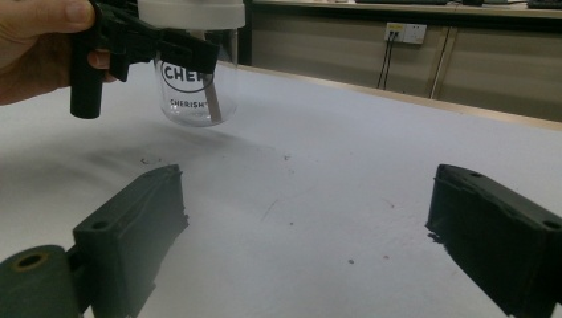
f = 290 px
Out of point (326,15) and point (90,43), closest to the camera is point (90,43).
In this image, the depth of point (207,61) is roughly twenty-two centimetres.
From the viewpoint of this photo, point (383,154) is twenty-eight centimetres away.
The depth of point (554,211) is twenty-one centimetres.
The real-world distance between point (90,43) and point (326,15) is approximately one hundred forty-five centimetres.
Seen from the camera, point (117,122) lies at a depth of thirty-four centimetres.
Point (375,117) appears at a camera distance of thirty-five centimetres.
